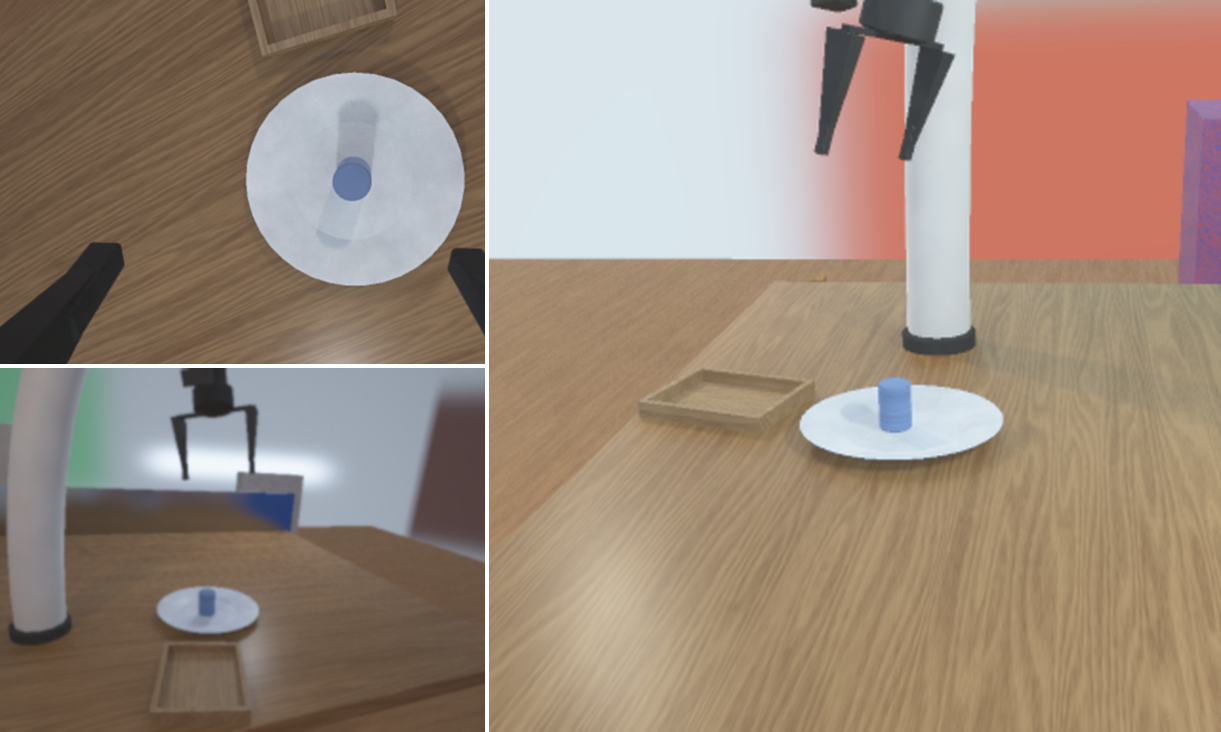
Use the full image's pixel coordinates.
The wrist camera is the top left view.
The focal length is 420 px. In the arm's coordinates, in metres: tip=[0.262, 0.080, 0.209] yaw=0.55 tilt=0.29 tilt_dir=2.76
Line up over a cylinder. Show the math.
Cylinder: pixel (353, 179)
Where the gripper would land: (338, 158)
Error right in the picture ≈ 0.015 m
Error up in the picture ≈ -0.012 m
Picture right, in the arm's axes = (cos(yaw), sin(yaw)) = (cos(0.55), sin(0.55)) = (0.853, 0.523)
Picture up, in the arm's axes = (-sin(yaw), cos(yaw)) = (-0.523, 0.853)
Move = error right * picture right + error up * picture up = 0.015 * (0.853, 0.523) + (-0.012) * (-0.523, 0.853) = (0.019, -0.002) m
Target = tip + move = (0.262, 0.080) + (0.019, -0.002) = (0.281, 0.078) m
Length of the move = sqrt(0.019^2 + (-0.002)^2) = 0.019 m
Lined up to begin with (within 0.02 m)? 0.019 < 0.02, so yes
